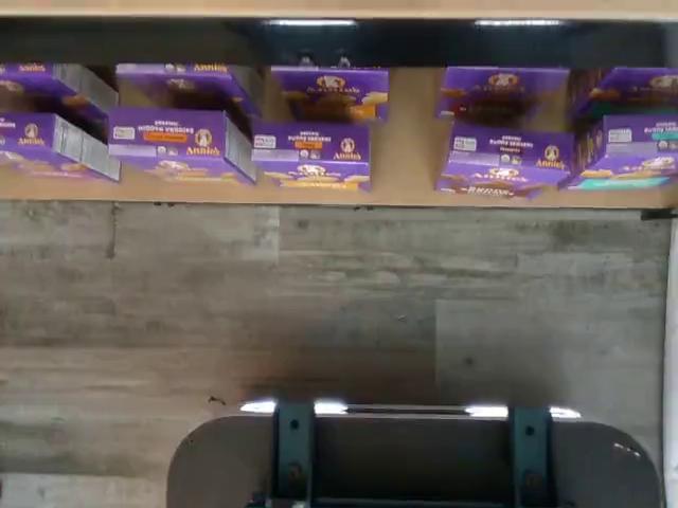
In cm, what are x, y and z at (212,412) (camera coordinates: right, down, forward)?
(-21.3, 23.0, 100.6)

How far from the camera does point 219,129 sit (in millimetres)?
746

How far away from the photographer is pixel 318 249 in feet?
3.301

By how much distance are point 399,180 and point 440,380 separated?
31.5cm

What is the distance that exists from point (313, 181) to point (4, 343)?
1.913 ft

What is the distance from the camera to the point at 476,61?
334mm

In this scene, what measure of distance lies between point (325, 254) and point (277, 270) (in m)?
0.081

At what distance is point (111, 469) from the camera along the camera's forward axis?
1012 millimetres

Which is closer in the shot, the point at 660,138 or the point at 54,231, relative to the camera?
the point at 660,138

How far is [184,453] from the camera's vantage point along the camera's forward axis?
26.38 inches

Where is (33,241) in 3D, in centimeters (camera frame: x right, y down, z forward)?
(-50.6, -3.8, 103.4)

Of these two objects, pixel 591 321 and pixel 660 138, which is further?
pixel 591 321

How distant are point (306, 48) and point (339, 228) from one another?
0.684 metres

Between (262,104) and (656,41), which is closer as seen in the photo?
(656,41)

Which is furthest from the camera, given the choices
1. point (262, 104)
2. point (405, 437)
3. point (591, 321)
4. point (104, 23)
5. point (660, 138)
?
point (591, 321)

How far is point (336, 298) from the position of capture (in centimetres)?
100.2

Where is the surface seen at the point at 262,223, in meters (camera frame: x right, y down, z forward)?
(-0.136, -0.066, 1.013)

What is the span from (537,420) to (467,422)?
0.228ft

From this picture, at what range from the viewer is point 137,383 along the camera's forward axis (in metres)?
1.015

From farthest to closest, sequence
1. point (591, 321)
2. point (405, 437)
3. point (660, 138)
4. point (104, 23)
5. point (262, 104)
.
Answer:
point (591, 321) > point (262, 104) > point (660, 138) > point (405, 437) > point (104, 23)

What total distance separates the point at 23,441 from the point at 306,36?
0.953 metres

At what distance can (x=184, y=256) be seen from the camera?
101.9 centimetres

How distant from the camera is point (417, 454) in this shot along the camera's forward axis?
2.159 feet
